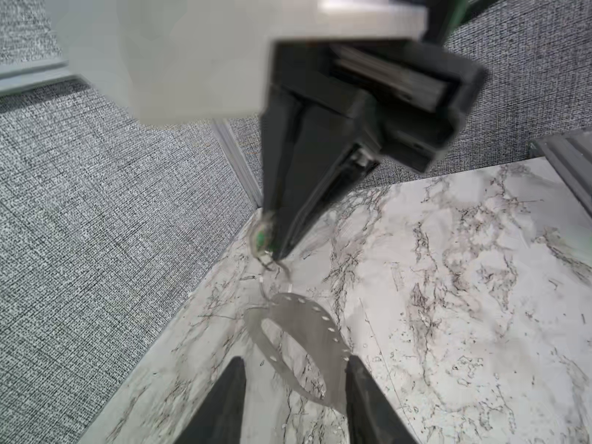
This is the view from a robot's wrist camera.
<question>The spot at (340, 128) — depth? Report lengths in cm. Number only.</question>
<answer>9.3</answer>
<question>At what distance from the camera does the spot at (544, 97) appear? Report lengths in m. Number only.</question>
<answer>0.491</answer>
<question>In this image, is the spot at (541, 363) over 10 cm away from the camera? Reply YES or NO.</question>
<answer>YES.</answer>
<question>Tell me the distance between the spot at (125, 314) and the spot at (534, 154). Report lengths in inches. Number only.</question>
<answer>35.6</answer>
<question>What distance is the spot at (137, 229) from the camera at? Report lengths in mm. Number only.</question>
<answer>546</answer>
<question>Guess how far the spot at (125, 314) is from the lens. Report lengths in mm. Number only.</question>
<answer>503</answer>
